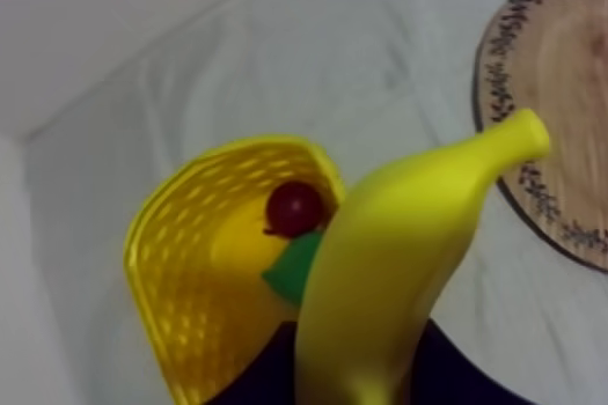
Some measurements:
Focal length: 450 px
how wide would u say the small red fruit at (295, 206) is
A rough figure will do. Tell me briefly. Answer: Measured across, the small red fruit at (295, 206) comes to 2 inches.
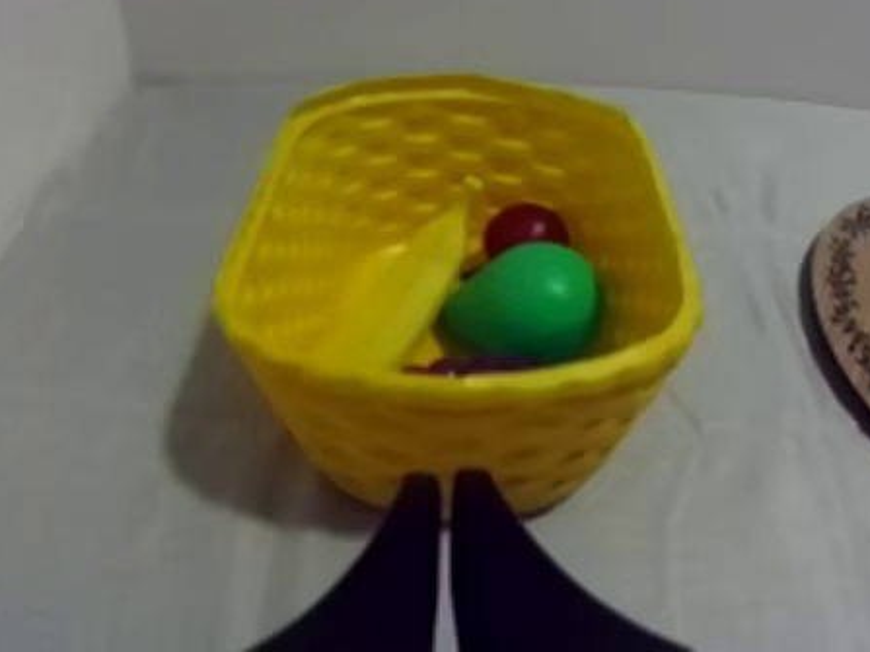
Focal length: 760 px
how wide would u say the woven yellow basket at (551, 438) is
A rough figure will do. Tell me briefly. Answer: Measured across, the woven yellow basket at (551, 438) comes to 7 inches.
